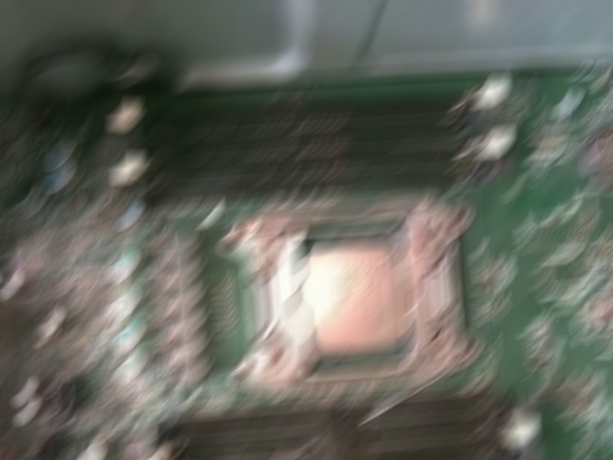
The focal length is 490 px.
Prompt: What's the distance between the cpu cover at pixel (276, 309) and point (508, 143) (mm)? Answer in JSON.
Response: {"answer_mm": 121}

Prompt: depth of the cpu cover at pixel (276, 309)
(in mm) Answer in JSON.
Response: {"answer_mm": 197}

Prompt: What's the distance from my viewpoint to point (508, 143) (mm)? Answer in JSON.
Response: {"answer_mm": 207}

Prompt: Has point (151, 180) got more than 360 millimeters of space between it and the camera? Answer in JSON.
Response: {"answer": false}

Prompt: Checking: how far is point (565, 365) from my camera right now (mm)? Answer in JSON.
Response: {"answer_mm": 206}

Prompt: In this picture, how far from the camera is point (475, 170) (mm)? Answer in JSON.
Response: {"answer_mm": 198}

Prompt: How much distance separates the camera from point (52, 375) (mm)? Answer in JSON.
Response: {"answer_mm": 202}

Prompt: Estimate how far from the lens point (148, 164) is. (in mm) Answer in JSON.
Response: {"answer_mm": 199}

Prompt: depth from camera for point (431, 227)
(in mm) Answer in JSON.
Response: {"answer_mm": 200}

